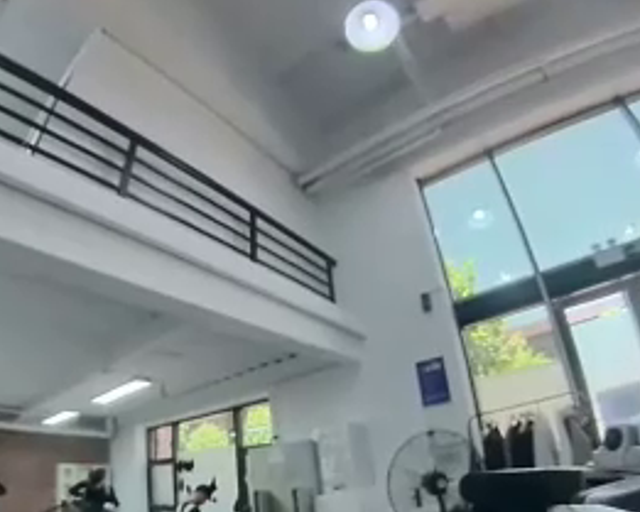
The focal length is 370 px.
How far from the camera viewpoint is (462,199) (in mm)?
4422

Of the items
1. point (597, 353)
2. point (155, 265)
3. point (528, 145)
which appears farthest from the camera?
point (528, 145)

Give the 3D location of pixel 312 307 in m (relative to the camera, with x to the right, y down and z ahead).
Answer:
(-0.070, 0.487, 3.513)

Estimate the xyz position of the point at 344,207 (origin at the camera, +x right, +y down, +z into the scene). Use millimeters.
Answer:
(332, -672, 5120)

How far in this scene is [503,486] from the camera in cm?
24.9

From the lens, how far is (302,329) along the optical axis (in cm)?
333.8

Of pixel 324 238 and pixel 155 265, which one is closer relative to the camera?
pixel 155 265

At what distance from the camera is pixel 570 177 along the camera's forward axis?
3.763m

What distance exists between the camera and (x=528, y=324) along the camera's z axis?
3.434 m

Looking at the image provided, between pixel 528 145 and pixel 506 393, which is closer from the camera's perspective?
pixel 506 393

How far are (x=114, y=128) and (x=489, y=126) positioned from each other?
3.866 m

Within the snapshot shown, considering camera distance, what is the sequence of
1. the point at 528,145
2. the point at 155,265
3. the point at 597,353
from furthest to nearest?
the point at 528,145, the point at 597,353, the point at 155,265

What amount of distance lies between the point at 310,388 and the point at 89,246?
10.287ft

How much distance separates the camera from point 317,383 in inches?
167.49

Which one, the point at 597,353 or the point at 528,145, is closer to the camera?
the point at 597,353

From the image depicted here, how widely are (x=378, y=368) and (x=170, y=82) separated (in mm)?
3783

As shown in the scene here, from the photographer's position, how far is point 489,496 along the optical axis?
0.260 meters

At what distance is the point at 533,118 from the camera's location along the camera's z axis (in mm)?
4027

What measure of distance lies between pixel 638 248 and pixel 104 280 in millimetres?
4536

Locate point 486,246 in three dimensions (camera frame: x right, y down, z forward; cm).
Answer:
(185.3, -15.4, 399.7)

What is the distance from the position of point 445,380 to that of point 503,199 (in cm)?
220.7

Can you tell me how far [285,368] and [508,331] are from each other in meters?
2.706

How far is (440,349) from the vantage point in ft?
11.824
